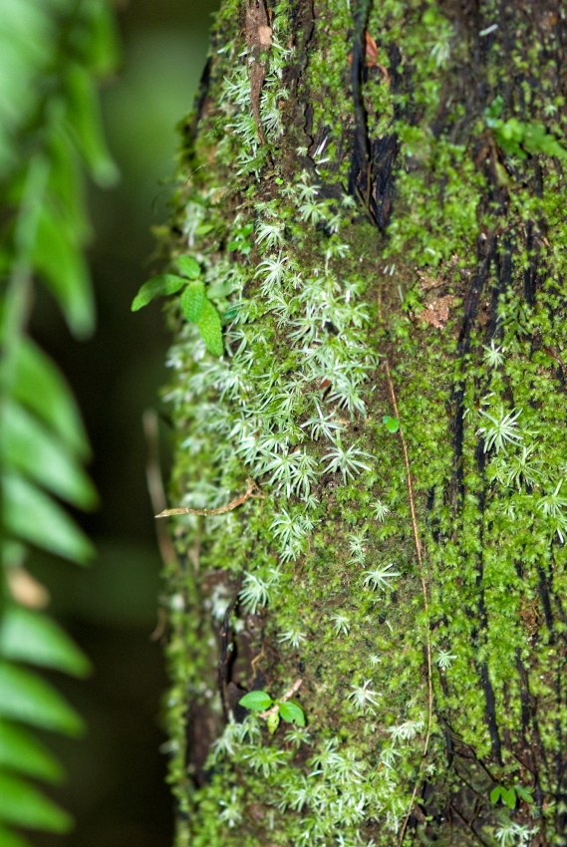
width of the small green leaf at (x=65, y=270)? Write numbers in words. one centimetre
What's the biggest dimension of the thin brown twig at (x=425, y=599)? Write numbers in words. fourteen centimetres
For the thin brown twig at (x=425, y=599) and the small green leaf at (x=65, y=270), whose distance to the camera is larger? the thin brown twig
